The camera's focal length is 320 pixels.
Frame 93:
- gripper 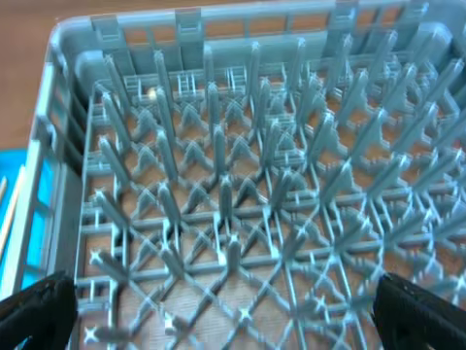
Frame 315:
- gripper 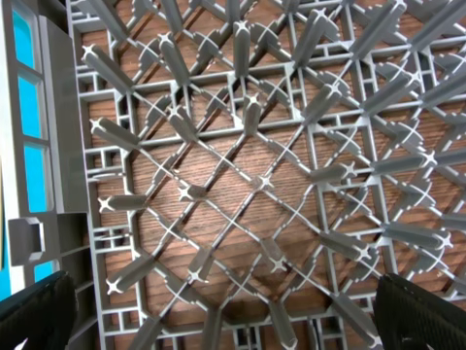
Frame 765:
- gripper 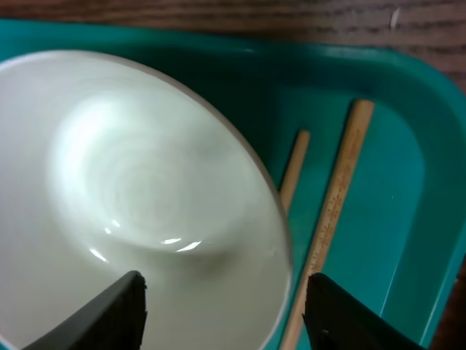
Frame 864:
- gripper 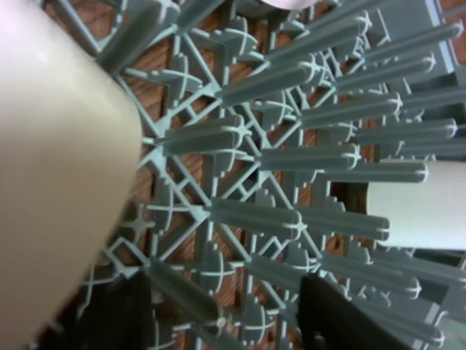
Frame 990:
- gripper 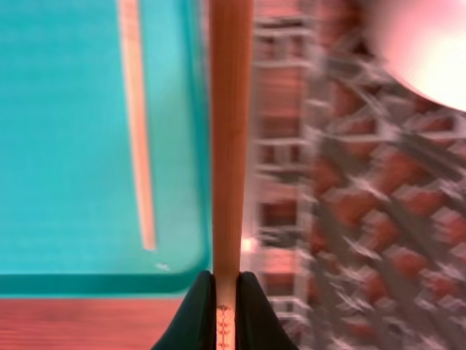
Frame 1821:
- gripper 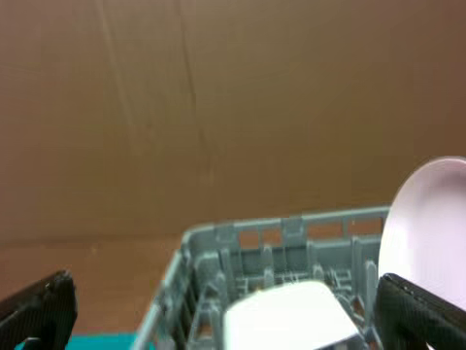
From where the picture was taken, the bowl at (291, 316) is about 23.9 centimetres away.
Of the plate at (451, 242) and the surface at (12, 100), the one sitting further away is the surface at (12, 100).
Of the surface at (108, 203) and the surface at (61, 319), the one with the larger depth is the surface at (108, 203).
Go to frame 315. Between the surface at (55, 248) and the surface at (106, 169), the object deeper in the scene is the surface at (106, 169).
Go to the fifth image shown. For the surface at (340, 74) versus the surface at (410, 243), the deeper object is the surface at (410, 243).
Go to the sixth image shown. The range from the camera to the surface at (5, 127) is 66.4 centimetres.
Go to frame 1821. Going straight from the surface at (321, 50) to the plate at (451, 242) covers 39.0 centimetres.
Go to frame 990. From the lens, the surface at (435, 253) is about 26.6 centimetres away.
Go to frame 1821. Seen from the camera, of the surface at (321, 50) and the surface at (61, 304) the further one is the surface at (321, 50).
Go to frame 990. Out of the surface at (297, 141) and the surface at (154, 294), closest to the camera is the surface at (297, 141).
